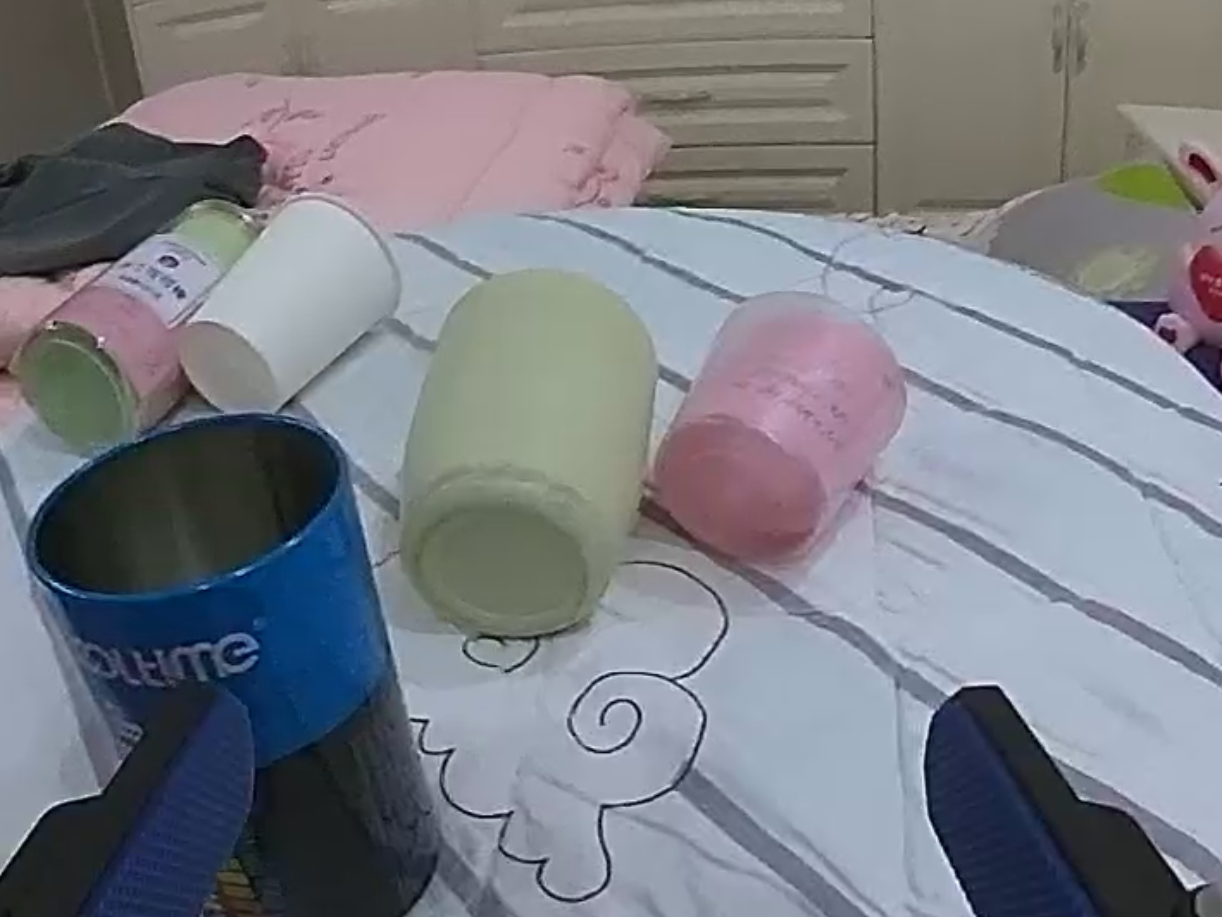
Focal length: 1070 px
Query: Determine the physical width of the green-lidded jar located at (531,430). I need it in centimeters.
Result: 6.7 cm
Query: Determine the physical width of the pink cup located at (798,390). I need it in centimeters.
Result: 5.9 cm
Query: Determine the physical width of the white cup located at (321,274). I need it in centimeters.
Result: 5.8 cm
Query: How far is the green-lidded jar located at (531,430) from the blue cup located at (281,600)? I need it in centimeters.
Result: 12.9 cm
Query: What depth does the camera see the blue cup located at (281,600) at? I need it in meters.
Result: 0.174 m
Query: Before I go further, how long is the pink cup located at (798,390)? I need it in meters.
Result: 0.087 m
